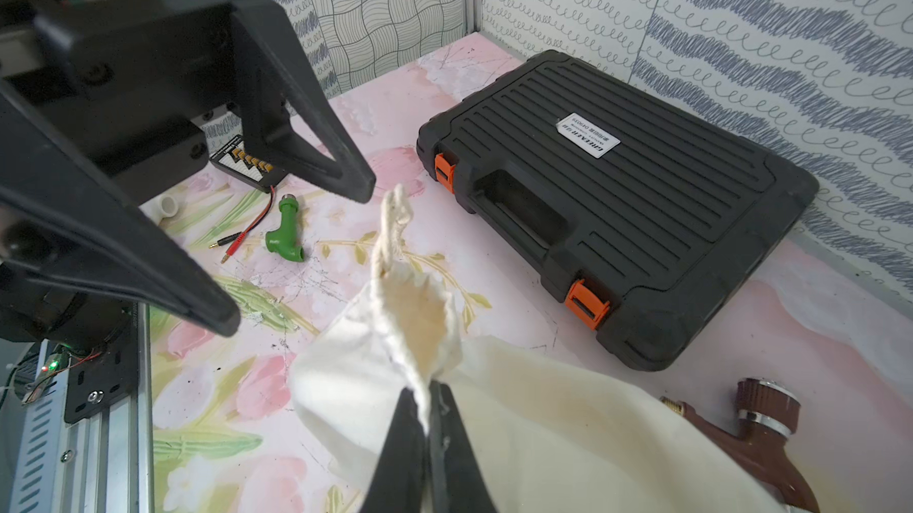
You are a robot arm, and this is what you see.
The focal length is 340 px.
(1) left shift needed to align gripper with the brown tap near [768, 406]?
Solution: nope
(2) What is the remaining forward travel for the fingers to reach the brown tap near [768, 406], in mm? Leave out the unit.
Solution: 124
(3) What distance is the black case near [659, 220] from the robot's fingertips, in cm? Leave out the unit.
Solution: 34.5
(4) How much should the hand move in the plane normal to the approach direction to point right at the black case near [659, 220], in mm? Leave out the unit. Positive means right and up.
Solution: (235, -74)
